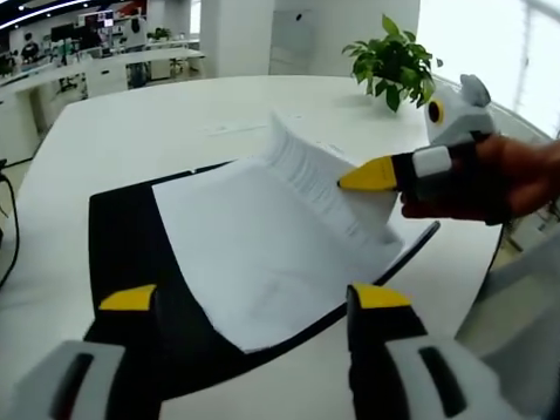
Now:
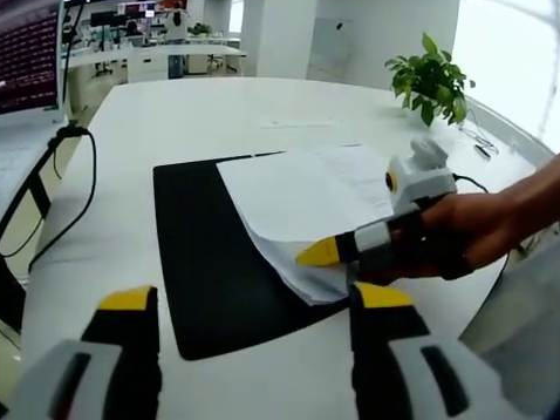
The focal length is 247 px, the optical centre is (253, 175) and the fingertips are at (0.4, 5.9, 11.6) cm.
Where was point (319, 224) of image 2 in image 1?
[261, 248]
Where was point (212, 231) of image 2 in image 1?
[143, 268]
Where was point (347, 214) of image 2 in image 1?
[296, 228]
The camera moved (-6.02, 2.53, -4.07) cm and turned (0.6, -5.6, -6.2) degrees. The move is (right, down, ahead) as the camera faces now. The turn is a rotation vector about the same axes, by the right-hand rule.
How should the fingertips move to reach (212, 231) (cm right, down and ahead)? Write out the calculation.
Same point in image 1: (143, 268)
Lens distortion: too large to triangulate
Depth ≈ 30.1 cm
Right of the camera ≈ -5.1 cm
Down from the camera ≈ 7.0 cm
Offset = (right, down, depth) − fingertips = (-5.1, 7.0, 30.1) − (0.4, 5.9, 11.6) = (-5.5, 1.1, 18.5) cm
Between the fingers? no
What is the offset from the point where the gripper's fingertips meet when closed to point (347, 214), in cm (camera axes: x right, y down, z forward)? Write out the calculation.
Same point in image 1: (296, 228)
Lens distortion: too large to triangulate
Depth ≈ 34.0 cm
Right of the camera ≈ 13.7 cm
Down from the camera ≈ 5.6 cm
Offset = (right, down, depth) − fingertips = (13.7, 5.6, 34.0) − (0.4, 5.9, 11.6) = (13.3, -0.3, 22.4) cm
Between the fingers? no
